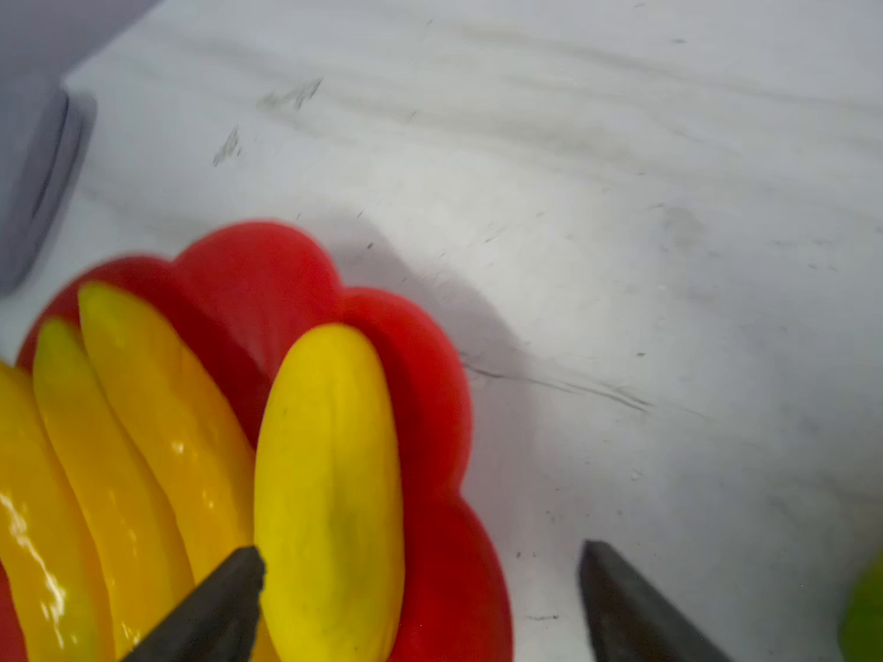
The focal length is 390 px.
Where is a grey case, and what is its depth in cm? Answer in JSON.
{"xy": [9, 164], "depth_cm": 25.4}
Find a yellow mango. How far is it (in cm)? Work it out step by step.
Location: (328, 515)
Edges: (254, 514), (402, 510)
Apparent size = √((402 - 254)² + (514 - 510)²) = 148 px
True size ≈ 5.2 cm
Depth = focal length · true size / apparent size = 390 · 5.2 / 148 = 13.7 cm
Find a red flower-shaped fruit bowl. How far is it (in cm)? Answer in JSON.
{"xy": [250, 286], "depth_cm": 18.2}
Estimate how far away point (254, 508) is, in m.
0.15
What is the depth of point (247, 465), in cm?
15.9
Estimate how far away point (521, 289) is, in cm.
20.1
